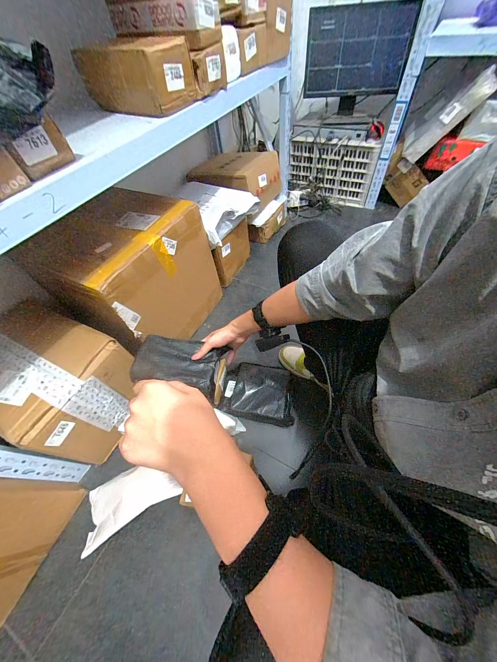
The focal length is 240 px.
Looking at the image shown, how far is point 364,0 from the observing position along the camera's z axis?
1131 mm

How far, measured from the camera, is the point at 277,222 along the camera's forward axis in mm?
1407

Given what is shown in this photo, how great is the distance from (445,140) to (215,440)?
5.286 ft

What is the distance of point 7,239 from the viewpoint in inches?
16.41

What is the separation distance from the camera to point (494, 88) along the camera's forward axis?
3.071ft

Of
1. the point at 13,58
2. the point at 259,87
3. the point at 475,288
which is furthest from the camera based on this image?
the point at 259,87

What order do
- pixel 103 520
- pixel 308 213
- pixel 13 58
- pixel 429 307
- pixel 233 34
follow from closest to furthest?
1. pixel 429 307
2. pixel 13 58
3. pixel 103 520
4. pixel 233 34
5. pixel 308 213

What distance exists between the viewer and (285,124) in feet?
3.90

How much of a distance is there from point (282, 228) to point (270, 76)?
649 mm

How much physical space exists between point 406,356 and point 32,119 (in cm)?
67.6

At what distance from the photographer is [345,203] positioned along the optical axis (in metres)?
1.53

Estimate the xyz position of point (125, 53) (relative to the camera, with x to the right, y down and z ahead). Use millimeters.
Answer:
(-260, -590, 547)

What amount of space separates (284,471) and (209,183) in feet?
3.90

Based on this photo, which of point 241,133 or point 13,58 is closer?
point 13,58

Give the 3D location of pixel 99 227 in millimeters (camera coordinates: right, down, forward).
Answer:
(-447, -309, 754)

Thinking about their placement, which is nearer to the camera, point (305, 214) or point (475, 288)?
point (475, 288)

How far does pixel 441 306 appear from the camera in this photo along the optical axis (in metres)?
0.28

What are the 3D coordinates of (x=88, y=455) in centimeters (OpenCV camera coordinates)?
(-46.1, 36.4, 70.1)

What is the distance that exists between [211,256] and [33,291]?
0.60 metres

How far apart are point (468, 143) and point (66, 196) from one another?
62.72 inches

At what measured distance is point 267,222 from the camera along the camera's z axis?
1324 millimetres

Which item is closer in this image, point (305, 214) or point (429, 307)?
point (429, 307)

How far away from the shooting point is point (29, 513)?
562 mm
